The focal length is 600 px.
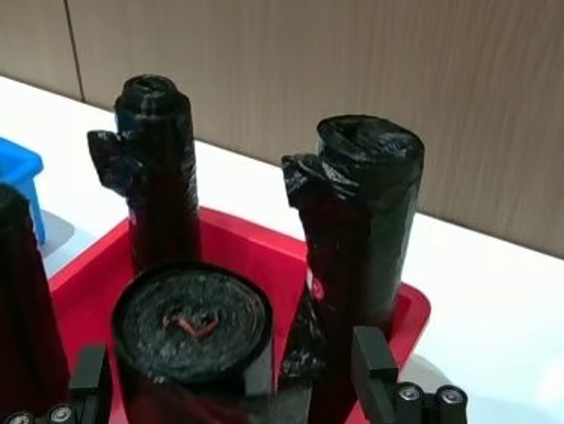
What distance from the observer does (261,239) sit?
341 mm

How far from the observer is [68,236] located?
45.4cm

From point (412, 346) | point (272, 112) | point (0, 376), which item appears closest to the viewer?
point (0, 376)

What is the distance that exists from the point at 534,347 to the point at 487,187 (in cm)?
12.0

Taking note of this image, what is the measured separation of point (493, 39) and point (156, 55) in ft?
0.98

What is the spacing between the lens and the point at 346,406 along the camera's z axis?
301 millimetres

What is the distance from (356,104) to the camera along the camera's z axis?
0.46 m

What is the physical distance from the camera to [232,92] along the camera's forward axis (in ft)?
1.71

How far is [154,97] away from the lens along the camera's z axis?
0.926 feet

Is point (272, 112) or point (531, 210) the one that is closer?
point (531, 210)

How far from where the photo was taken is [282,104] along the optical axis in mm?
500

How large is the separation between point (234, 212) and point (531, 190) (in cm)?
21.8

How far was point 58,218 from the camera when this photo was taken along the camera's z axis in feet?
1.55

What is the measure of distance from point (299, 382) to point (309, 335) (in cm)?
2.4

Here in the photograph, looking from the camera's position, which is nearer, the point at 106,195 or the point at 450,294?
the point at 450,294

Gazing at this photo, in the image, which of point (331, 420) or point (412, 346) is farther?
point (331, 420)

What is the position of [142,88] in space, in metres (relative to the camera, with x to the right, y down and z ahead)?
(-0.070, -0.062, 0.288)

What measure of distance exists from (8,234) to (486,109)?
0.33 meters

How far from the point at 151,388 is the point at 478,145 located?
34.0cm

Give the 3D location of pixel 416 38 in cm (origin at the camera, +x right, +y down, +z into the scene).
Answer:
(9.2, -11.9, 41.1)

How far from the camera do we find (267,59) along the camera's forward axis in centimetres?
48.2

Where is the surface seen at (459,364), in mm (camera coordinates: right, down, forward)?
(103, 89, 367)

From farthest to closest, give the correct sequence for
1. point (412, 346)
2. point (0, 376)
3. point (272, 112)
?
1. point (272, 112)
2. point (412, 346)
3. point (0, 376)
